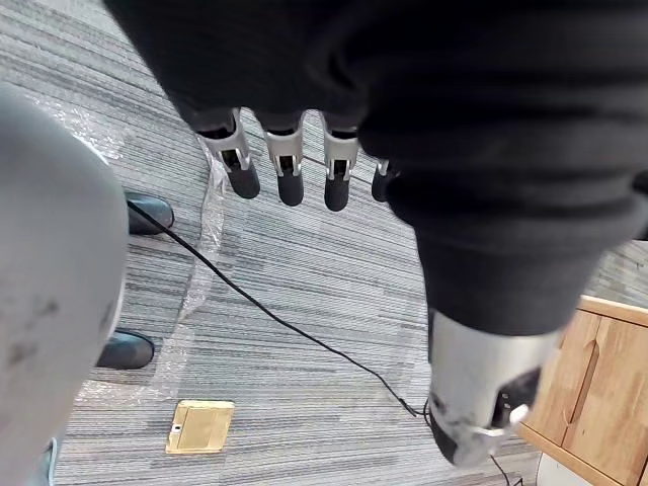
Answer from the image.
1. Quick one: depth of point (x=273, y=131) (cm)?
10.9 cm.
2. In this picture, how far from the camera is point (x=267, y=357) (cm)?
66.8 cm.
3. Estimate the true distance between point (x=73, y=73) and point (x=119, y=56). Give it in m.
0.074 m.
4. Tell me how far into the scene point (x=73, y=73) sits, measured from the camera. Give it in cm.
46.9 cm.
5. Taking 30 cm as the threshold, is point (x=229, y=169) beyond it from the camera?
No.
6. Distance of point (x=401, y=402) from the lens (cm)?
84.9 cm.
